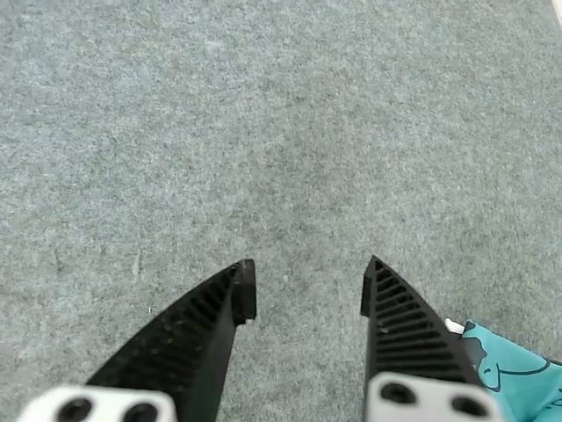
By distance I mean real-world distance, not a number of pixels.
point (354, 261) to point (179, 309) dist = 0.264 m.
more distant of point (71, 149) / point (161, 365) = Point (71, 149).
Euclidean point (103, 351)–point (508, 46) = 0.520 m.
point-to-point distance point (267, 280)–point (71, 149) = 0.184 m.
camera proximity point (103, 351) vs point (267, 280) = Point (103, 351).
